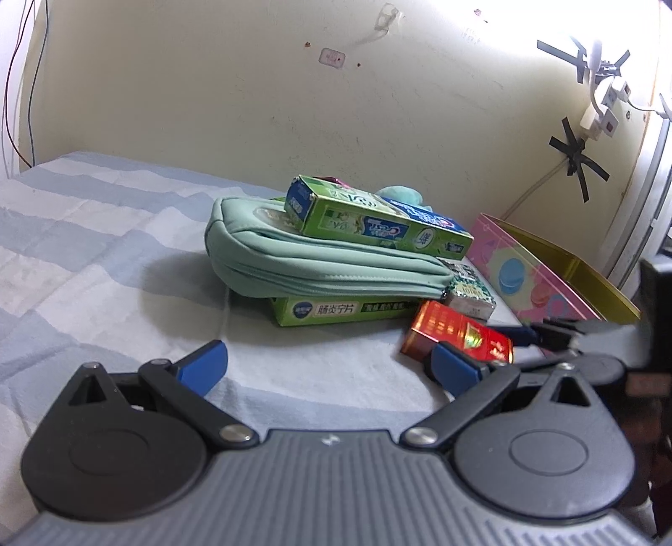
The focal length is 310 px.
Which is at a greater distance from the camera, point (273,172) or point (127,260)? Point (273,172), I'd say.
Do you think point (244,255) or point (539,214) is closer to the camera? It's point (244,255).
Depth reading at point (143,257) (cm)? Close to 21.7 cm.
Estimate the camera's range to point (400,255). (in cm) It's 24.4 cm away.
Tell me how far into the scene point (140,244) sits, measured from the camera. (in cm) Roughly 22.4 cm from the viewpoint.
